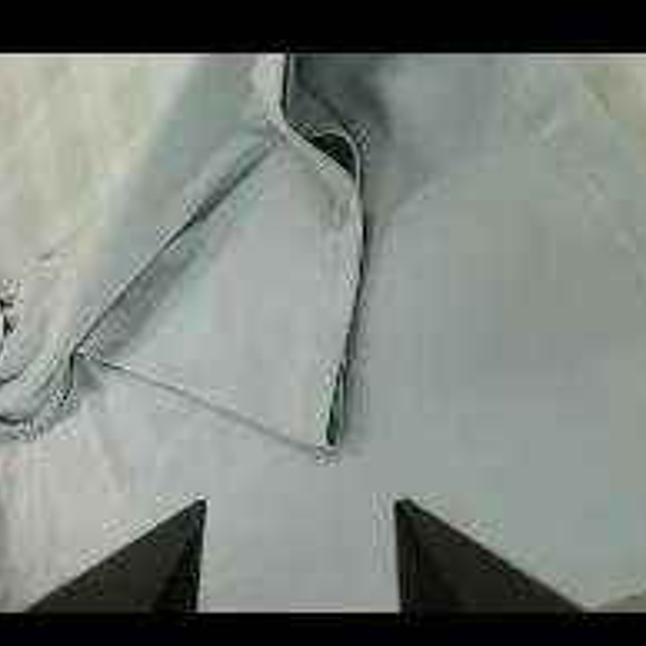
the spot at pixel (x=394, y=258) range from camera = 13.1 in
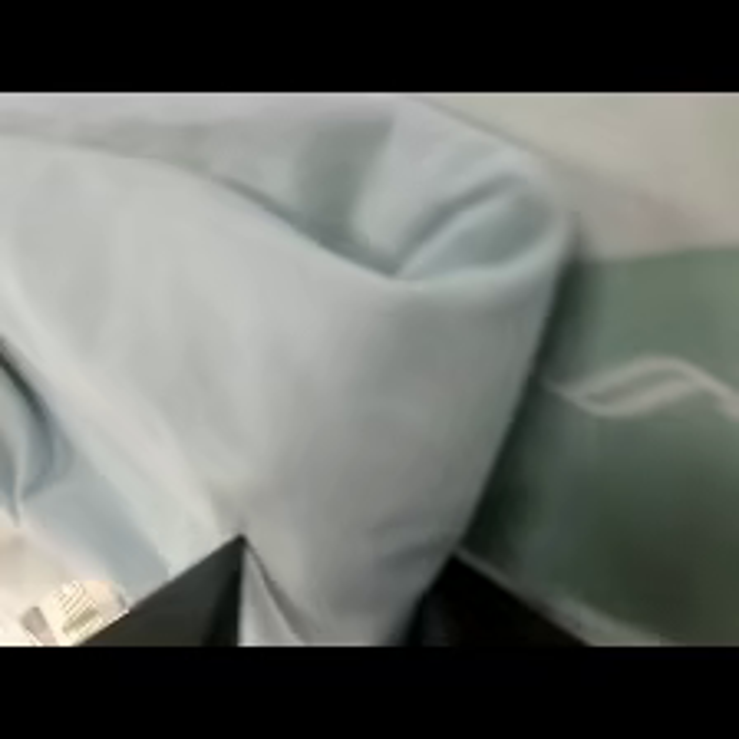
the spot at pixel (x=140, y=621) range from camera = 5.4 in
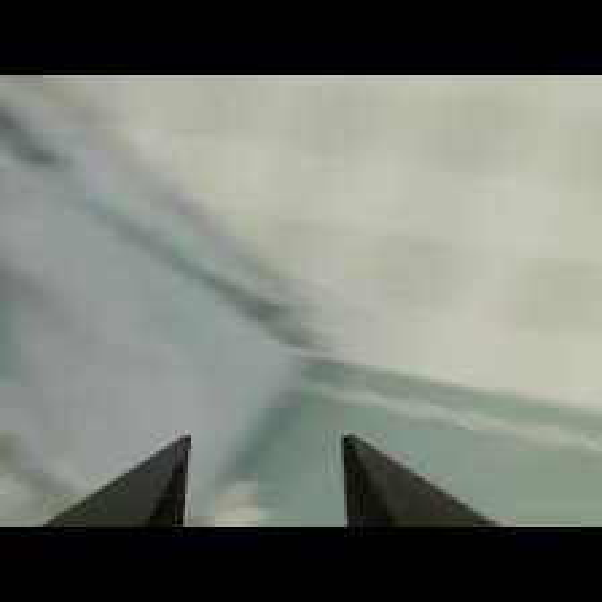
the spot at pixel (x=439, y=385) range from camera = 14.0 in
